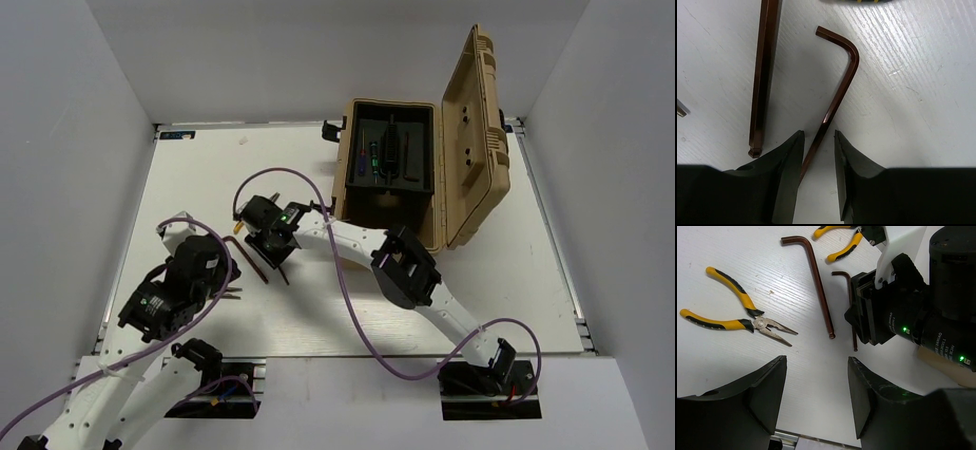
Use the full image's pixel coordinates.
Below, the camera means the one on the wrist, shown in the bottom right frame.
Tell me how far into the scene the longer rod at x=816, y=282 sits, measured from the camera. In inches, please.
12.0
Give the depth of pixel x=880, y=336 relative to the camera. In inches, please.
9.5
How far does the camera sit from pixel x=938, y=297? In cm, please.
13.9
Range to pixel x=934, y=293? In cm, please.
14.2
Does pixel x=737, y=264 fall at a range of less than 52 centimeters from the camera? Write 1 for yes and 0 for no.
1
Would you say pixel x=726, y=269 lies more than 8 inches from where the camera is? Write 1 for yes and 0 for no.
1
